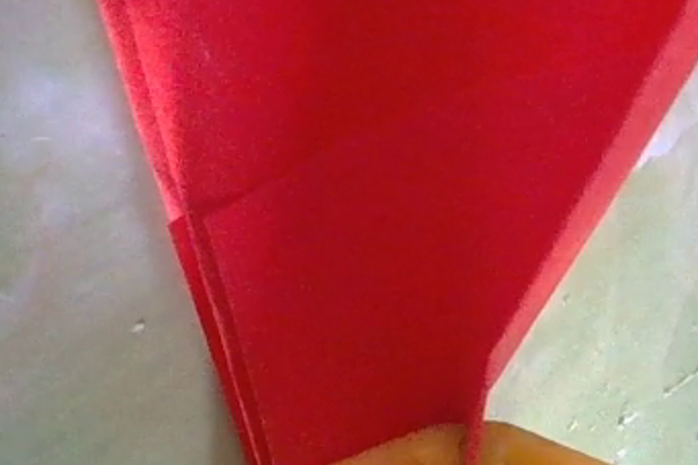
> From where this photo was taken, how far away is the red paper at (416, 39) (metres)? Tell me briefly.
Around 0.07 metres.
> In the image from the wrist camera, what shift lines the gripper up on the red paper at (416, 39) (metres)? Answer in a sentence.
The move is 0.00 metres to the left and 0.05 metres up.
